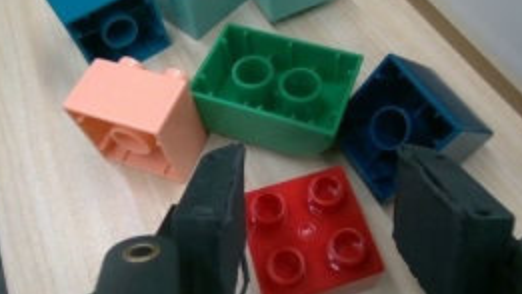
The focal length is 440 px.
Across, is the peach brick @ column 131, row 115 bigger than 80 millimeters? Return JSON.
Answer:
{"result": false}
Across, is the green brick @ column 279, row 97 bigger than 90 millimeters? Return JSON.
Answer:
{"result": false}
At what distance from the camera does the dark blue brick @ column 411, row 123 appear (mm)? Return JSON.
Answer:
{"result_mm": 123}
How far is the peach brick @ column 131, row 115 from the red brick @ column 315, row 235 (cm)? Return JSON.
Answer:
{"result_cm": 6.1}
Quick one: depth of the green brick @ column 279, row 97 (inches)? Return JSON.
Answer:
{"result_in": 5.4}
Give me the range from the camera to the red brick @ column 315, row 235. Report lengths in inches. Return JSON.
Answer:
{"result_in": 4.6}
